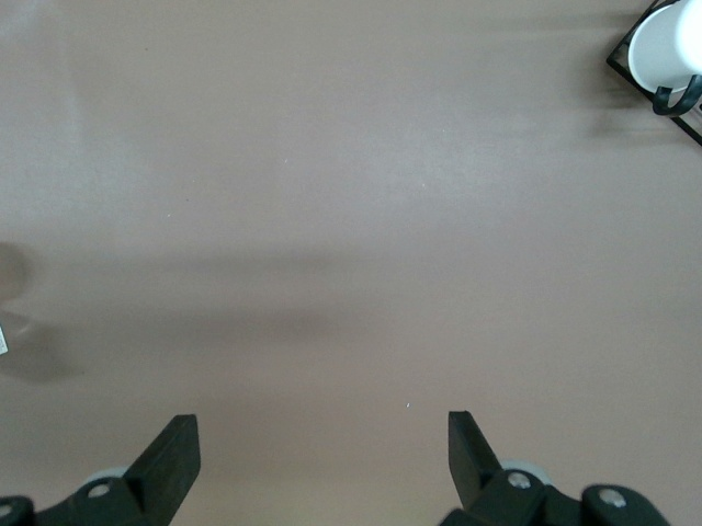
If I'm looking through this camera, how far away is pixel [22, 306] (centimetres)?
Its depth is about 62.9 centimetres.
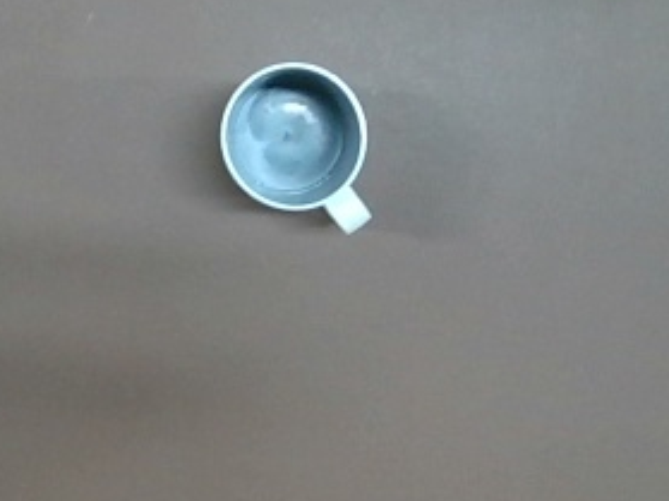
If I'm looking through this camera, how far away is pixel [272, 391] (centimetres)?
Its depth is about 63.7 centimetres.
